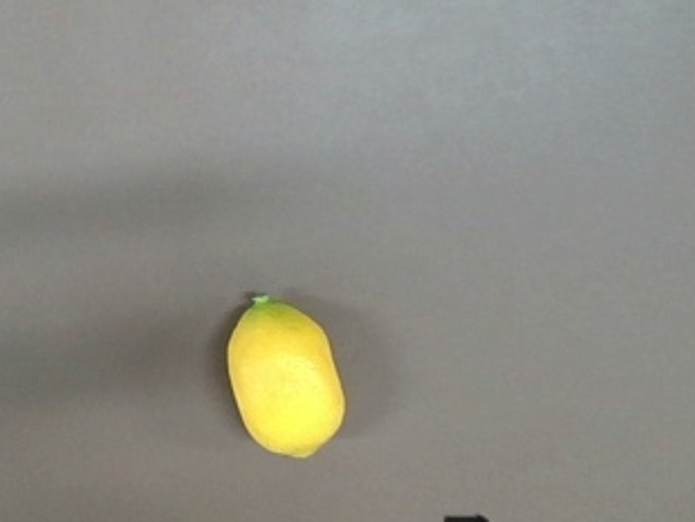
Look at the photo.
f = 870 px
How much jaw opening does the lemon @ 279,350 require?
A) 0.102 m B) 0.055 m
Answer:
B)
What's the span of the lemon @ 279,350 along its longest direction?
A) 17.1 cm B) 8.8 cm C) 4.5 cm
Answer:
B)
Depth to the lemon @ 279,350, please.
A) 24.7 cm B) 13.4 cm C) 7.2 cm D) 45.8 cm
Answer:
D)
